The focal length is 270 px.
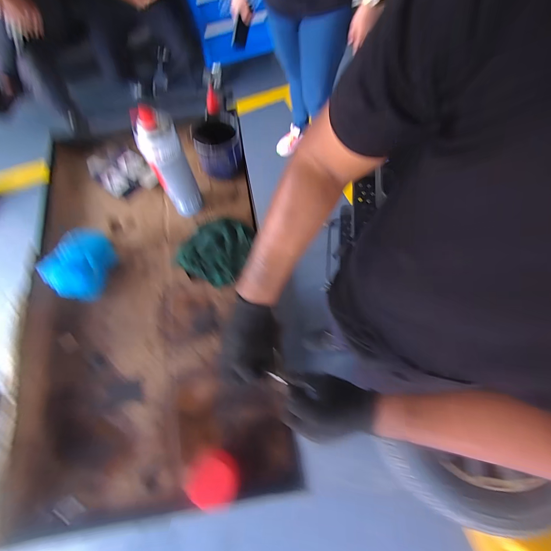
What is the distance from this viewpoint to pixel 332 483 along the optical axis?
115.0 centimetres

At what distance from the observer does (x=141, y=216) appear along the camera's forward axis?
2.021ft

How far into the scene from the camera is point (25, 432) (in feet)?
1.451

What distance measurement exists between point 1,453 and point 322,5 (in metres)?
1.510

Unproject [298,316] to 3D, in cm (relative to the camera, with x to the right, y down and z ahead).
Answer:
(11.2, 20.0, 131.9)

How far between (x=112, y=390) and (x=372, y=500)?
1.202 metres

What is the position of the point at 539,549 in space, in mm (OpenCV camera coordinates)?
(863, 896, 881)

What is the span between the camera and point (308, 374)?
16.86 inches

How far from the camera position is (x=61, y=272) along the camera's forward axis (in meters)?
0.510

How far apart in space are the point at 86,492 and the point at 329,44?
1453 millimetres

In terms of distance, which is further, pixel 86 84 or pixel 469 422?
pixel 86 84

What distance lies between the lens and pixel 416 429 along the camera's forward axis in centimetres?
35.8

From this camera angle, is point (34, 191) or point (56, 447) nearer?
point (56, 447)

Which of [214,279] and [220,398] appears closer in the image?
[220,398]

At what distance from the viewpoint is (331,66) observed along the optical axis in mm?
1107

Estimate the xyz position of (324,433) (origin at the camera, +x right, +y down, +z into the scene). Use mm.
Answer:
(68, 219, 374)

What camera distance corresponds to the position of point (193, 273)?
554mm

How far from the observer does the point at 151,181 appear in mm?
632

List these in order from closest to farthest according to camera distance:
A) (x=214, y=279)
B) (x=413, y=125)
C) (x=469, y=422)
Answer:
(x=413, y=125)
(x=469, y=422)
(x=214, y=279)

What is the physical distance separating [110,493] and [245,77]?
90.42 inches

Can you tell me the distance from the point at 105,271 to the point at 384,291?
1.736ft

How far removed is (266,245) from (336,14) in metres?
1.062

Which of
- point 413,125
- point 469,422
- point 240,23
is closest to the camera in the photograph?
point 413,125
